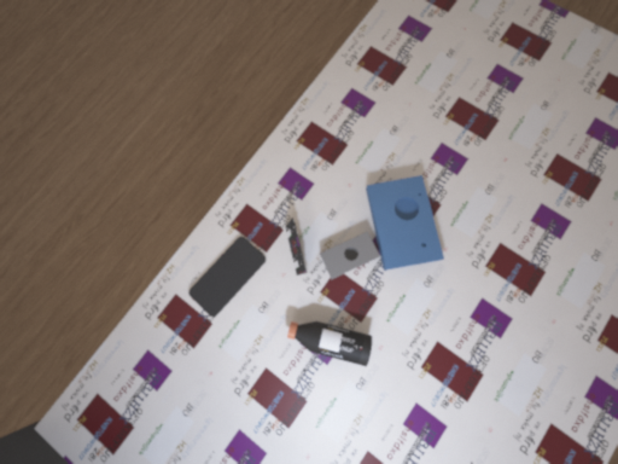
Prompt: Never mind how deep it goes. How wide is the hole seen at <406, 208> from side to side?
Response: 5 cm

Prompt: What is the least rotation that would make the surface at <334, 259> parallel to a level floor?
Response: 0 degrees

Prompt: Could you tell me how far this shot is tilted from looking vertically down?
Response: 12 degrees

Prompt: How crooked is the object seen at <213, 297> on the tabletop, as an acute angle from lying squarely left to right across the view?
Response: 48 degrees

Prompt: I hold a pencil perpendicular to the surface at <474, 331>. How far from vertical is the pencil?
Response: 0 degrees

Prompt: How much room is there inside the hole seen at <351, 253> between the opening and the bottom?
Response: 2 cm

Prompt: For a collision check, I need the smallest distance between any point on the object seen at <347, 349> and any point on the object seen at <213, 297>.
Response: 12 cm

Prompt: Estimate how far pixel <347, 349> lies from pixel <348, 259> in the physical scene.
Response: 17 cm

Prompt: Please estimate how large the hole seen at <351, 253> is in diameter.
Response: 3 cm

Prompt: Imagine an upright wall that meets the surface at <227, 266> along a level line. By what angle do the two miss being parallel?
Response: 90 degrees

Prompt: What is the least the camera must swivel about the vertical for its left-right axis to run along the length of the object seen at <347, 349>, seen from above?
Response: 14 degrees

